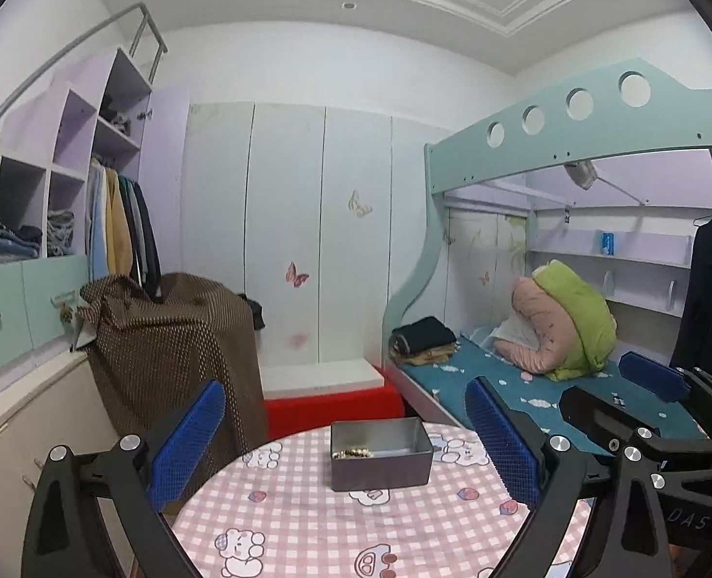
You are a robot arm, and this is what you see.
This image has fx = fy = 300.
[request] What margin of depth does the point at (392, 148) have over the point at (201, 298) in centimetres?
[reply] 62
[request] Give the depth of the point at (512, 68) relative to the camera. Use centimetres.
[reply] 178
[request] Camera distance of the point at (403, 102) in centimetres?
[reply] 165
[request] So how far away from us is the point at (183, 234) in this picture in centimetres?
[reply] 139
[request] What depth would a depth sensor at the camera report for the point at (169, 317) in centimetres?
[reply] 76
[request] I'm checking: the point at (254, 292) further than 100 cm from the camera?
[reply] Yes.
